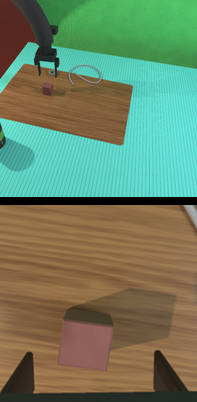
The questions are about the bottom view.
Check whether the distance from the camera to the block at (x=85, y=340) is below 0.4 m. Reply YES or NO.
YES.
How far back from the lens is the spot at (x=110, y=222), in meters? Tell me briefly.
In camera coordinates, the spot at (x=110, y=222) has a depth of 0.249 m.
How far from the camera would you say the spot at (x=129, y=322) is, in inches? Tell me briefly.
Seen from the camera, the spot at (x=129, y=322) lies at a depth of 10.3 in.
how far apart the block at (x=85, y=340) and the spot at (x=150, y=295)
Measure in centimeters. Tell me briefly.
The Euclidean distance from the block at (x=85, y=340) to the spot at (x=150, y=295) measures 7.5 cm.
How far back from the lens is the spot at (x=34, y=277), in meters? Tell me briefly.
The z-distance from the camera to the spot at (x=34, y=277) is 0.253 m.
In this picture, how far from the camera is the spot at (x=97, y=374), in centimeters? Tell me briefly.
The distance between the lens and the spot at (x=97, y=374) is 26.6 cm.
